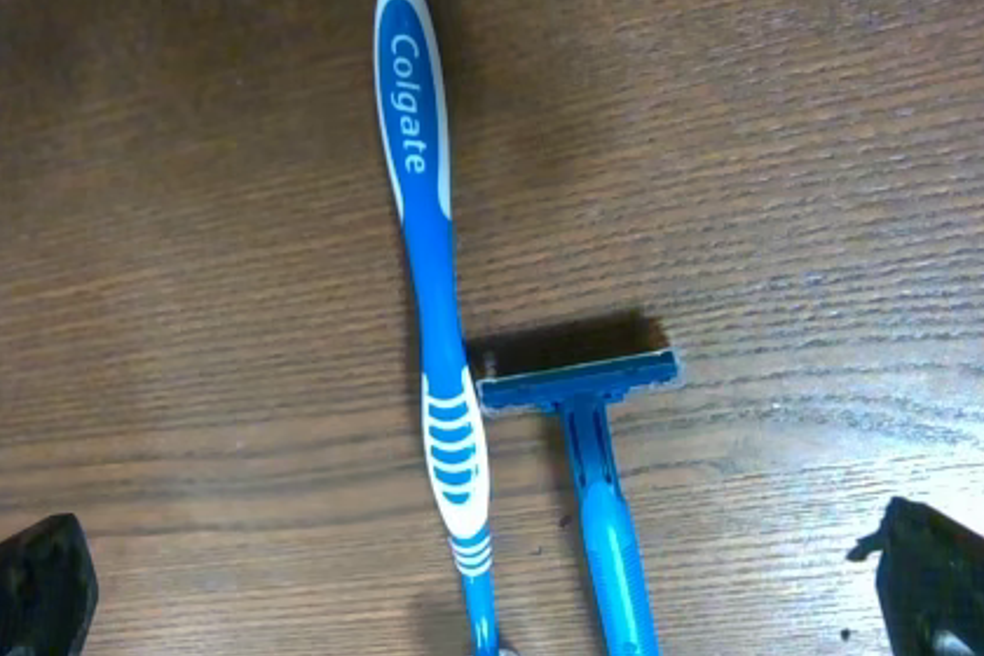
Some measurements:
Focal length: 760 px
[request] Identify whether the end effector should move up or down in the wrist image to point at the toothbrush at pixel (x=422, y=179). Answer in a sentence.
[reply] Pointing the TCP at the toothbrush at pixel (x=422, y=179) means moving it in the image up.
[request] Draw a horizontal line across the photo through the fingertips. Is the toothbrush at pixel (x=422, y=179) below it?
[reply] No.
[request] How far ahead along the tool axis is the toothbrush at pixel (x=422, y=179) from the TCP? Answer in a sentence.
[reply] Along where the gripper points, the separation between its tips and the toothbrush at pixel (x=422, y=179) is 2.8 inches.
